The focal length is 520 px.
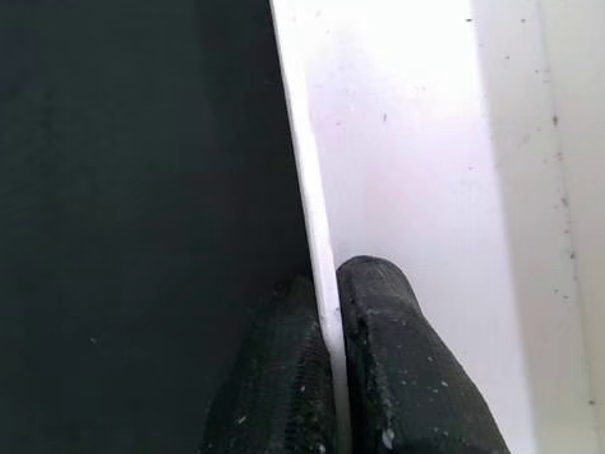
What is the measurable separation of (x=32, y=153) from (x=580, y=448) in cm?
17.1

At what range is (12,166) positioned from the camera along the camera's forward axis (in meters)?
0.14

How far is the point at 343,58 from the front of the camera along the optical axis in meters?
0.14

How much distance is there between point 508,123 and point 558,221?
1.18 inches

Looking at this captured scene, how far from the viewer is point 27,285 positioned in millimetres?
143

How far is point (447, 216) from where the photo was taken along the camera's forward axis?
0.450ft

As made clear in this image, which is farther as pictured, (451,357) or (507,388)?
(507,388)

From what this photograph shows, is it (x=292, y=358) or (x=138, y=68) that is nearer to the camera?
(x=292, y=358)

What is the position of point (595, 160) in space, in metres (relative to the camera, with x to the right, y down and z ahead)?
(0.075, -0.017, 0.136)

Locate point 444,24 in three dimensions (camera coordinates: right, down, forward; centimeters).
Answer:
(3.8, -5.5, 14.1)

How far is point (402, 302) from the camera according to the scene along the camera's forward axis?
74 millimetres

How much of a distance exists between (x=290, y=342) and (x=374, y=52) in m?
0.10

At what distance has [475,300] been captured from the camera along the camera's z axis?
13.8 centimetres

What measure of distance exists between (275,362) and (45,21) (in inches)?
4.97

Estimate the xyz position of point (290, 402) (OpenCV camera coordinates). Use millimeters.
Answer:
(-2, 21, 62)

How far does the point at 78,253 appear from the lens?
144 millimetres

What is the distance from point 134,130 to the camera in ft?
0.47

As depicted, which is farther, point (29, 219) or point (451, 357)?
point (29, 219)

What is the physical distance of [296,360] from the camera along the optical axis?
0.217ft

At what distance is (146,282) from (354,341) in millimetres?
90
